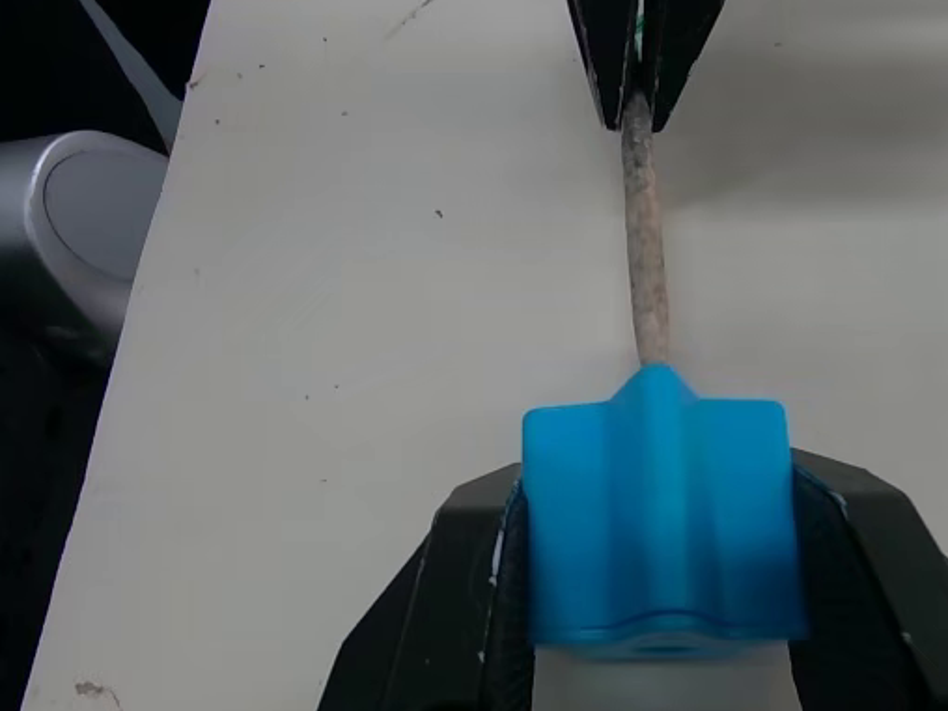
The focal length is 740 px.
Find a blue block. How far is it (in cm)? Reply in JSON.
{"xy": [665, 557], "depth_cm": 7.3}
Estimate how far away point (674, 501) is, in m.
0.08
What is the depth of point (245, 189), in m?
0.13
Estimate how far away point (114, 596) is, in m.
0.10
